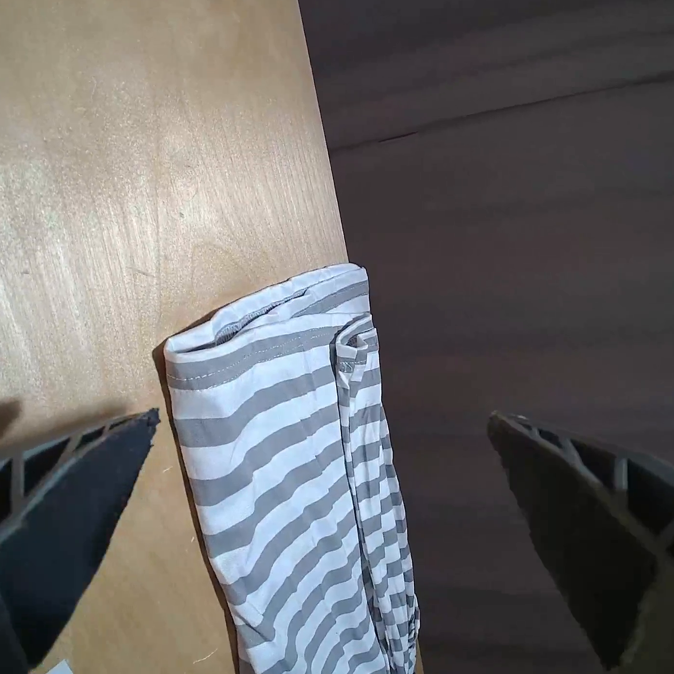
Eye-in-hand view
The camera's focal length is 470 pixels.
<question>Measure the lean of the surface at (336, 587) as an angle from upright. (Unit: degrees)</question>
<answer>89°.</answer>
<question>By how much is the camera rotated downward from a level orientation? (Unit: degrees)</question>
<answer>26°.</answer>
